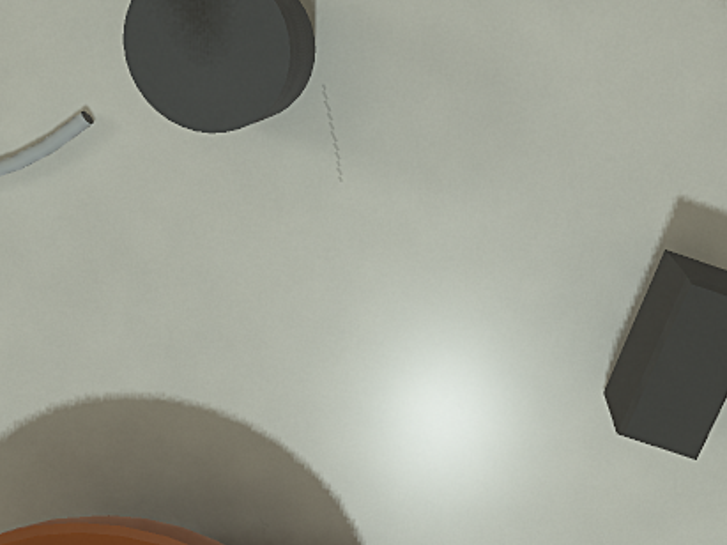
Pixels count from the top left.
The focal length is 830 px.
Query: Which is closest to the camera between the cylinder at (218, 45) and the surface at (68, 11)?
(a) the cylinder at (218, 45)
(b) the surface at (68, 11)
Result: (a) the cylinder at (218, 45)
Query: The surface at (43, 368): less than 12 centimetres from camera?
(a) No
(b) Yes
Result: (a) No
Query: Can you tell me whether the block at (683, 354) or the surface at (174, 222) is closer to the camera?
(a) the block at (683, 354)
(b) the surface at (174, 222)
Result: (a) the block at (683, 354)
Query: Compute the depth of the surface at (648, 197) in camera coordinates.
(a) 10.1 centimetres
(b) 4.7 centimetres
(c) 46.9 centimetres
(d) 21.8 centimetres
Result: (d) 21.8 centimetres
